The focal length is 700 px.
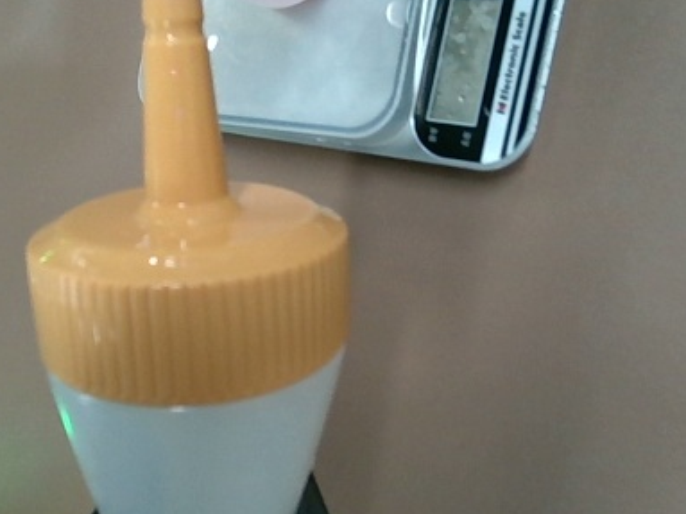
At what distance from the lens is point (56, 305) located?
8.3 cm

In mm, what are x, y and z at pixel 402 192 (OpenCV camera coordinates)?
(27, -30, 326)

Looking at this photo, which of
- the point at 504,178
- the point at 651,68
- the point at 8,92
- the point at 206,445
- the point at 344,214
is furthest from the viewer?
the point at 8,92

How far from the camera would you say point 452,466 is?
314 millimetres

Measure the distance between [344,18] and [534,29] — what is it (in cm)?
7.7

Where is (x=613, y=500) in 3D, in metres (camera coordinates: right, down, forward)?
(0.106, 0.096, 0.287)

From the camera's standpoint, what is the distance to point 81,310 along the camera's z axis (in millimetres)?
81

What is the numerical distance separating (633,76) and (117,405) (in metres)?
0.261

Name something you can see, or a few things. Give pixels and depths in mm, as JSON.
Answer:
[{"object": "sauce", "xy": [196, 409], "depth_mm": 85}]

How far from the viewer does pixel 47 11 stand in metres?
0.430

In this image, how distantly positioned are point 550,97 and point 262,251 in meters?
0.243

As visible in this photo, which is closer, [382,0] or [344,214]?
[382,0]

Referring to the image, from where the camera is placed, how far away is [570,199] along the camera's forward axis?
0.965 ft

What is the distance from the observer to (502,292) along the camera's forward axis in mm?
306

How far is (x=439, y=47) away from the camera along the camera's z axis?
296 millimetres

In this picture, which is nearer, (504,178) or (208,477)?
(208,477)

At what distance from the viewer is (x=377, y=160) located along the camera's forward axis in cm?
33.1

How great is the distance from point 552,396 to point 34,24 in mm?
383
